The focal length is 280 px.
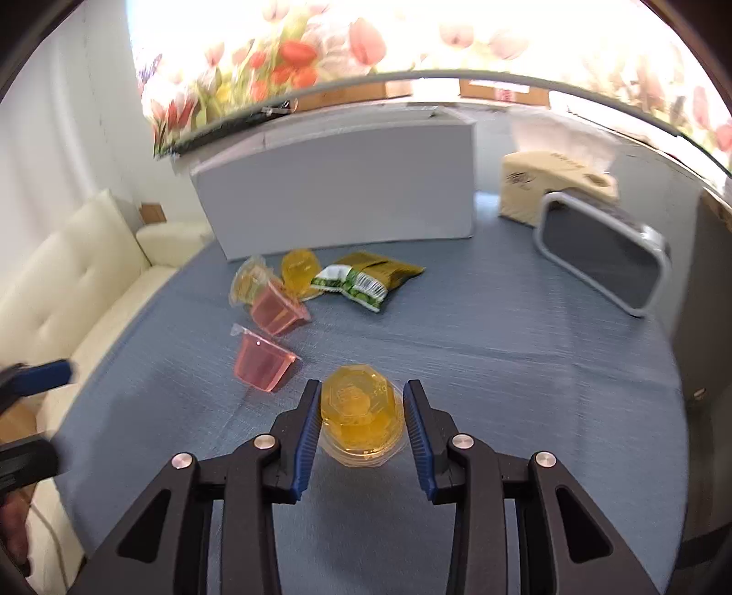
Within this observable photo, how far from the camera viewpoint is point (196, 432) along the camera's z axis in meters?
0.16

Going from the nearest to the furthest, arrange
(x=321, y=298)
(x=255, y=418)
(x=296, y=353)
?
(x=255, y=418), (x=296, y=353), (x=321, y=298)

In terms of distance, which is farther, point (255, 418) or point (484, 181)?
point (484, 181)

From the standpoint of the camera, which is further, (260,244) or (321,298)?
(260,244)

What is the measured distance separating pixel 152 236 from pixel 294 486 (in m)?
1.23

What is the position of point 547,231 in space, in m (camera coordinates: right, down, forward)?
(0.176, -0.080, 0.214)

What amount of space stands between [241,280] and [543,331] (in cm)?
24.2

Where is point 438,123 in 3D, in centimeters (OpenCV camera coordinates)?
(6.5, -16.1, 18.9)

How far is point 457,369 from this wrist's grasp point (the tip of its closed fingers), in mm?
72

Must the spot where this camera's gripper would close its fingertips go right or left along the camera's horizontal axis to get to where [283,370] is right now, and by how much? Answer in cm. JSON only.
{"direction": "left", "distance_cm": 5.1}

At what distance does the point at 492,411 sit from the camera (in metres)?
0.14

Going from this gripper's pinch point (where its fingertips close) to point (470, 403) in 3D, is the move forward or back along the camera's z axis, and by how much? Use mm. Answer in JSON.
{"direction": "forward", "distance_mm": 22}

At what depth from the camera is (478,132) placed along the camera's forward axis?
364mm

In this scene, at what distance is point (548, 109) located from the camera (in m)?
0.18

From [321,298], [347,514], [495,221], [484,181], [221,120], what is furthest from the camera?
[221,120]

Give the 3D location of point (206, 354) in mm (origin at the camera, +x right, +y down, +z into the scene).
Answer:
(-131, 32, 211)

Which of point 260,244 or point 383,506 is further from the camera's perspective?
point 260,244

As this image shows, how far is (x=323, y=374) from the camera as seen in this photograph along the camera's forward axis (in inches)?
7.19

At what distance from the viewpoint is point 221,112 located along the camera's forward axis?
443 millimetres

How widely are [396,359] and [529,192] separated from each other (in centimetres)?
23.6

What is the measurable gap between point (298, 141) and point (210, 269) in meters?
0.19

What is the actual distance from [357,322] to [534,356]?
13.1 centimetres

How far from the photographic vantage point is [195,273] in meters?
0.31

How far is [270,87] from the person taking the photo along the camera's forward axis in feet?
1.25

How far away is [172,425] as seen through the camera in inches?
6.49

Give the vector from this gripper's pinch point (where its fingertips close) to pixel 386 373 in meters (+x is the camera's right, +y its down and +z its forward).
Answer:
(0.015, 0.000, 0.047)

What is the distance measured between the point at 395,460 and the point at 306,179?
0.24 meters
